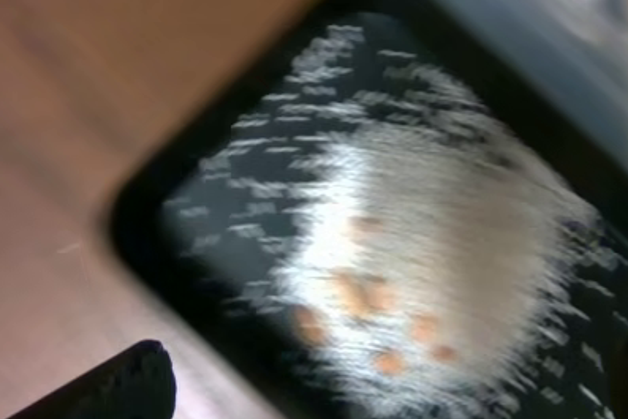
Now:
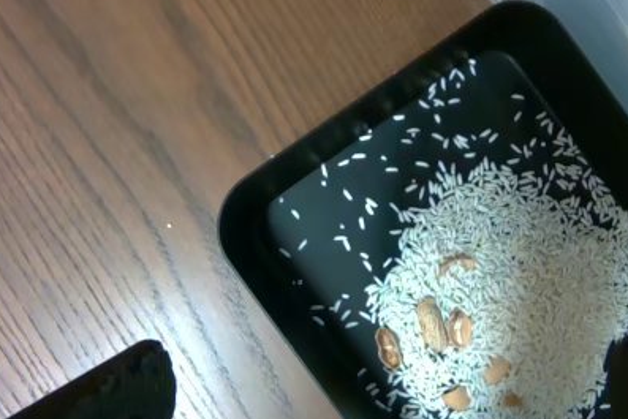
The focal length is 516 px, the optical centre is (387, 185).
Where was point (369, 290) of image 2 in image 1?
[276, 272]
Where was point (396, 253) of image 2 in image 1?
[295, 231]
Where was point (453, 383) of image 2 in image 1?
[382, 348]
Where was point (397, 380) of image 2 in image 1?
[323, 356]
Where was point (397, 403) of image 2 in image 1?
[327, 378]
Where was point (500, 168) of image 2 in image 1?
[392, 127]
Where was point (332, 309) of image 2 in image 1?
[243, 298]
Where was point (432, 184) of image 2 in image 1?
[322, 155]
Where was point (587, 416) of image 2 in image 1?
[522, 354]
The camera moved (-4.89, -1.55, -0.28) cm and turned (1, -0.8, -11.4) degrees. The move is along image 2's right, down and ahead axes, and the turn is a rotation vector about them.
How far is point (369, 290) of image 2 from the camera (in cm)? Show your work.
In image 1: (276, 272)
Lens distortion: small
Corrected for the turn = (276, 272) rotated by (-1, 0.8, 11.4) degrees = (267, 258)
Disparity in x = 267 - 369 = -102 px
Pixels from centre = 267 - 387 = -120 px
Depth = (focal length * move right - pixels from centre * move ahead) / disparity = (516 * (-4.89) - (-120) * (-0.28)) / (-102) = (-2523.24 - 33.6) / (-102) = -2556.84 / (-102) = 25.1 cm
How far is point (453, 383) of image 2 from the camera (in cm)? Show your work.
In image 1: (382, 348)
Lens distortion: small
Corrected for the turn = (382, 348) rotated by (-1, 0.8, 11.4) degrees = (356, 354)
Disparity in x = 356 - 453 = -97 px
Pixels from centre = 356 - 387 = -31 px
Depth = (focal length * move right - pixels from centre * move ahead) / disparity = (516 * (-4.89) - (-31) * (-0.28)) / (-97) = (-2523.24 - 8.68) / (-97) = -2531.92 / (-97) = 26.1 cm
